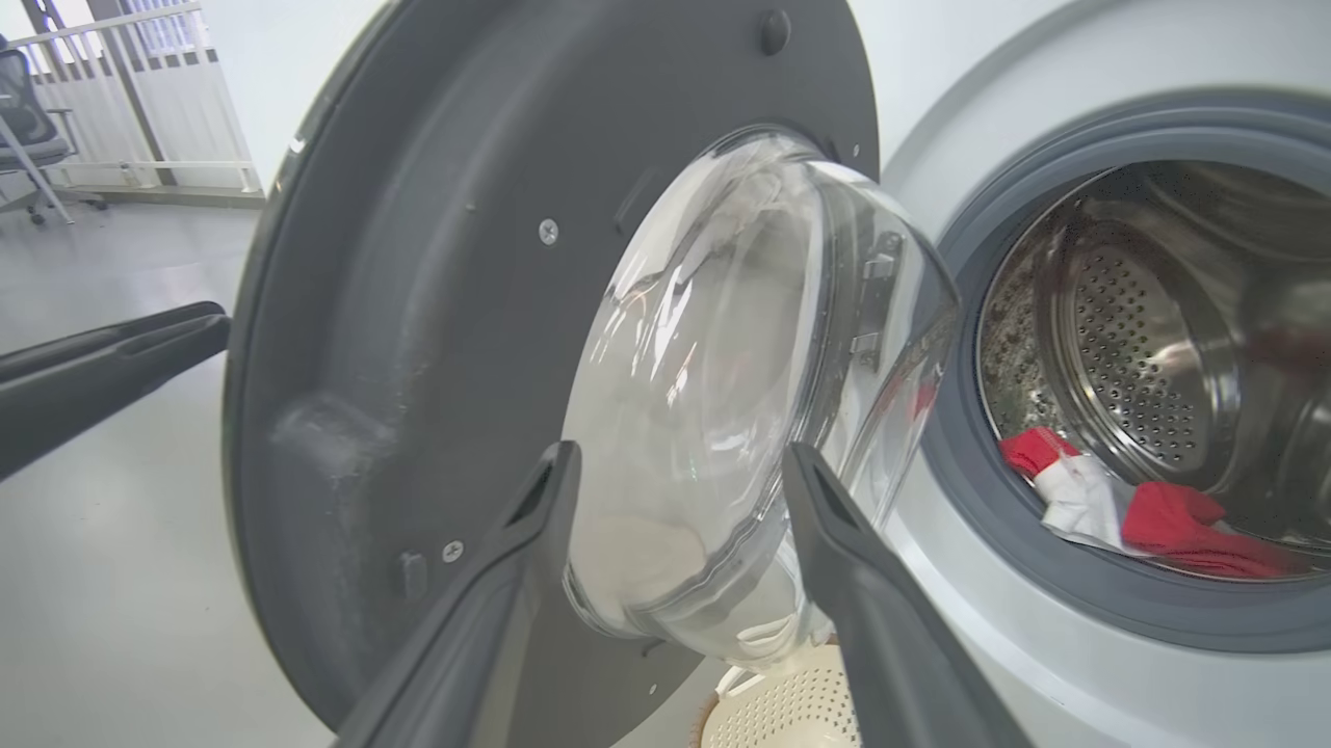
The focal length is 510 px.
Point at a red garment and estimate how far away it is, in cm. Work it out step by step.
Pixel: (1033, 450)
Edge pixels: (1009, 463), (1059, 436)
Size in the image = sqrt((1059 - 1009)^2 + (463 - 436)^2) = 57 px
Real size: about 4.6 cm
Distance = focal length * real size / size in the image = 510 * 4.6 / 57 = 41.2 cm
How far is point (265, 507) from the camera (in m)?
0.133
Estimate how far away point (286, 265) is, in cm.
11.8
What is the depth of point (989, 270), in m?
0.418
